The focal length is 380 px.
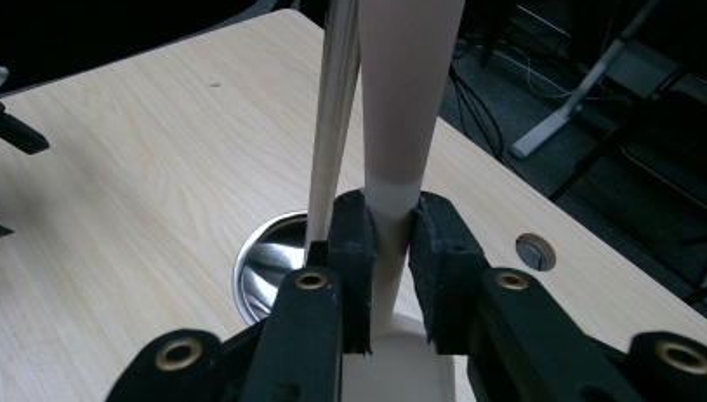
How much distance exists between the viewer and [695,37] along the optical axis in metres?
1.23

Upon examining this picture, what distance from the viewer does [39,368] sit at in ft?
0.99

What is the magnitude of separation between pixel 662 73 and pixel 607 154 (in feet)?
1.54

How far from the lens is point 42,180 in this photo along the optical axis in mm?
394

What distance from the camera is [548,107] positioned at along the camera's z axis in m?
1.69

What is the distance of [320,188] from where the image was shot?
247 millimetres

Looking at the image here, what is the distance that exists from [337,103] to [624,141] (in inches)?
40.63

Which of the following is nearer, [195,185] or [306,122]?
[195,185]

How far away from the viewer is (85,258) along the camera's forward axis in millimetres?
355

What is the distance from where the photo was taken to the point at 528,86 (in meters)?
1.76

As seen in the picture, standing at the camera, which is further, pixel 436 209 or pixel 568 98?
pixel 568 98

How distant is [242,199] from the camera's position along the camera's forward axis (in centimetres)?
41.8

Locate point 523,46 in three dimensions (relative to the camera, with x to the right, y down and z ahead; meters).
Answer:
(0.891, -0.810, 1.954)

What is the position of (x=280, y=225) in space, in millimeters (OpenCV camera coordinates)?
(-77, 26, 399)

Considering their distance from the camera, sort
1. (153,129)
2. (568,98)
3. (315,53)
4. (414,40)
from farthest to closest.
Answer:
(568,98) → (315,53) → (153,129) → (414,40)

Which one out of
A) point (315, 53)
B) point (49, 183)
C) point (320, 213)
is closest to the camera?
point (320, 213)

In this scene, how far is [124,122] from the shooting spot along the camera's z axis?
45.3 centimetres

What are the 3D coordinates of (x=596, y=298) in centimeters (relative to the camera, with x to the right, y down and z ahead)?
(26.7, 10.7, 41.2)

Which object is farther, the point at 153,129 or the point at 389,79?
the point at 153,129

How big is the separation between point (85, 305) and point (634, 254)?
152.3 cm

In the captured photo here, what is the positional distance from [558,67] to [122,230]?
209.5 centimetres

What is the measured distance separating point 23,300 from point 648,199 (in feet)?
5.92

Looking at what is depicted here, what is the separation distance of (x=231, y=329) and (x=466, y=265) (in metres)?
0.31
